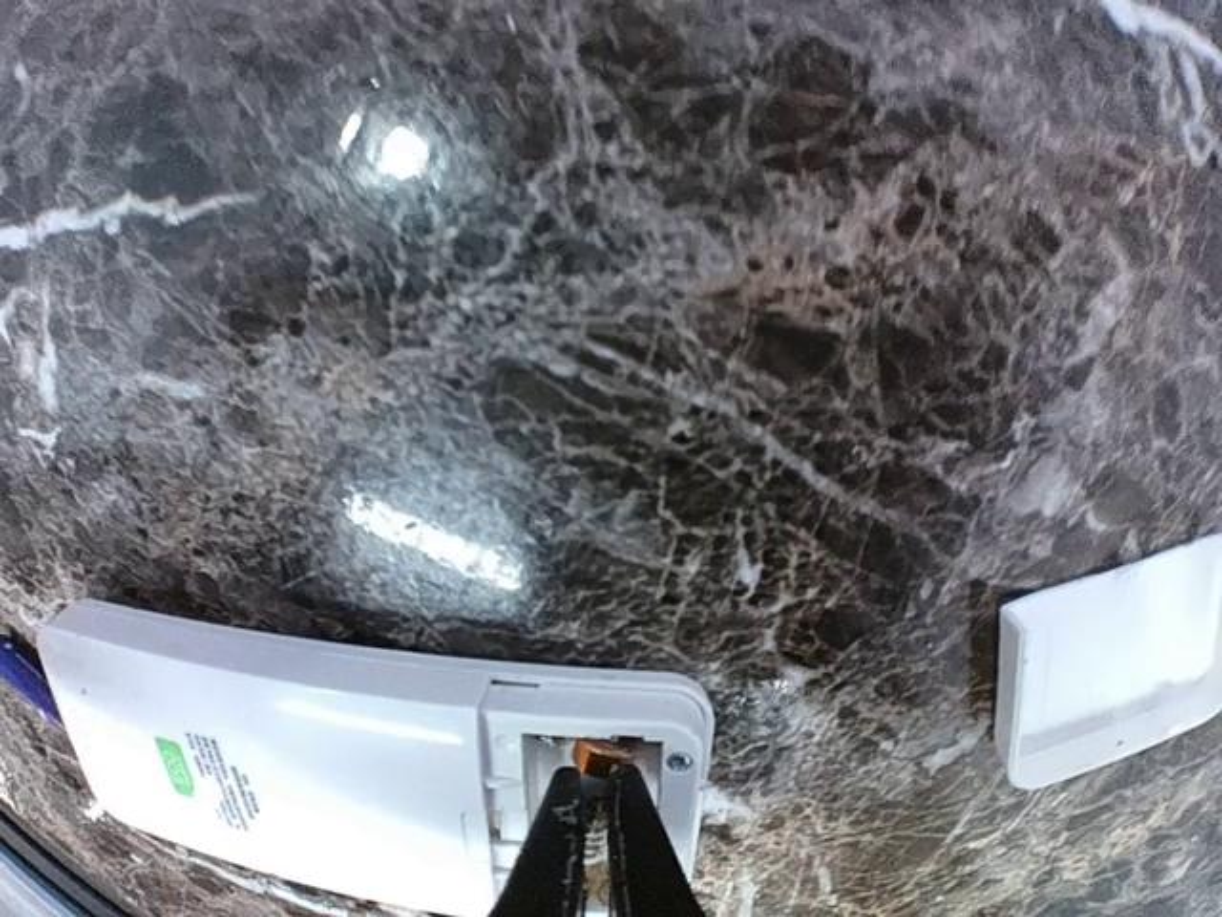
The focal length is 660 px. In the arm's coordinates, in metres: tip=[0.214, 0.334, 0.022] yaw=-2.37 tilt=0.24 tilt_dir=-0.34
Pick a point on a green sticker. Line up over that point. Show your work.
Green sticker: pixel (172, 755)
Where the gripper would land: (605, 737)
Error right in the picture ≈ -0.082 m
Error up in the picture ≈ -0.005 m
Picture right, in the arm's axes = (cos(yaw), sin(yaw)) = (cos(-2.37), sin(-2.37)) = (-0.717, -0.697)
Picture up, in the arm's axes = (-sin(yaw), cos(yaw)) = (0.697, -0.717)
Move = error right × picture right + error up × picture up = -0.082 × (-0.717, -0.697) + (-0.005) × (0.697, -0.717) = (0.055, 0.061) m
New position = tip + move = (0.214, 0.334) + (0.055, 0.061) = (0.269, 0.395) m
Length of the move = √(0.055² + 0.061²) = 0.082 m
Lined up to begin with (within 0.02 m)? 0.082 ≥ 0.02, so no
